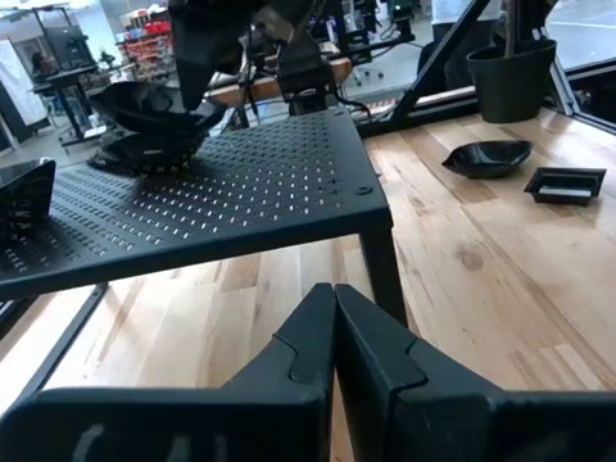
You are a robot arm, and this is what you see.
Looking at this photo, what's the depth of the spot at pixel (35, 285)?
8 in.

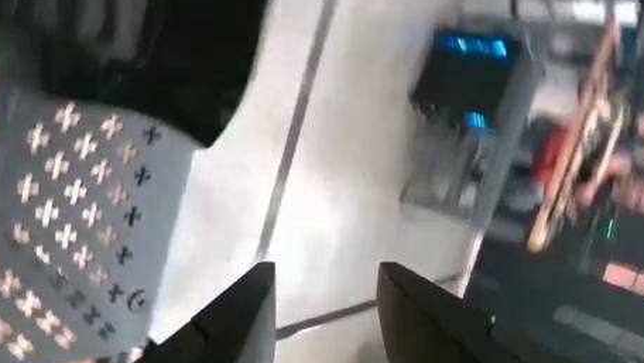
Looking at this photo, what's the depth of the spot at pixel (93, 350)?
7 in.

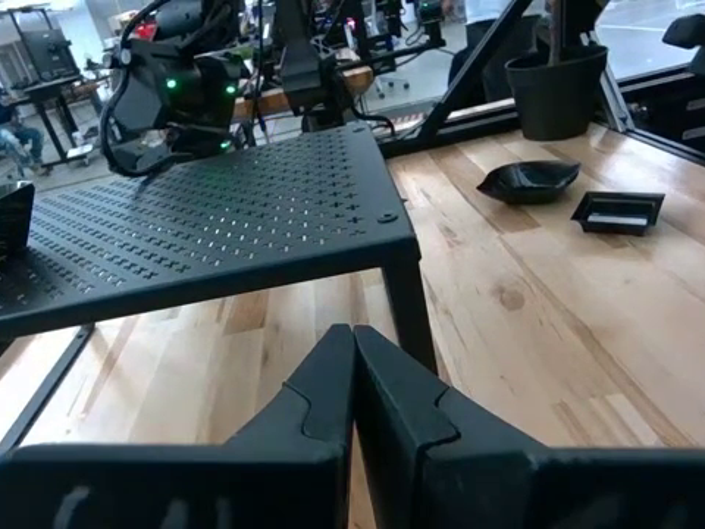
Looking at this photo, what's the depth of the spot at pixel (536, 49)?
28 in.

